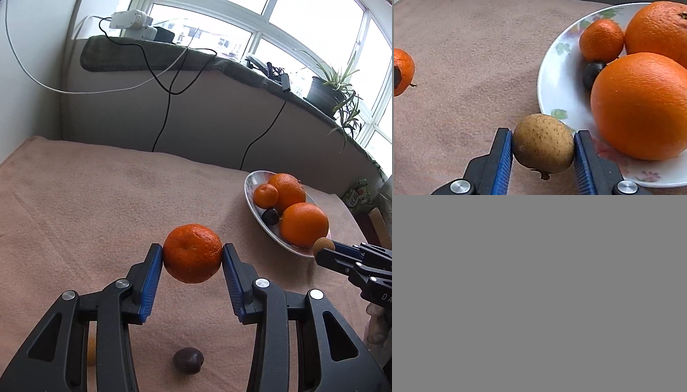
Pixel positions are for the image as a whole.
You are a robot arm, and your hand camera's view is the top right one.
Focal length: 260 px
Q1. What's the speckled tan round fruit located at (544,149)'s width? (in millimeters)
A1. Just about 30 mm.

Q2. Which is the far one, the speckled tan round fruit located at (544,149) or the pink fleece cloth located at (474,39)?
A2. The pink fleece cloth lies farther out.

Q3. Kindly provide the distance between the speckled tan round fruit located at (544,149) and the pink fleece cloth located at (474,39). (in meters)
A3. Around 0.228 m, point to point.

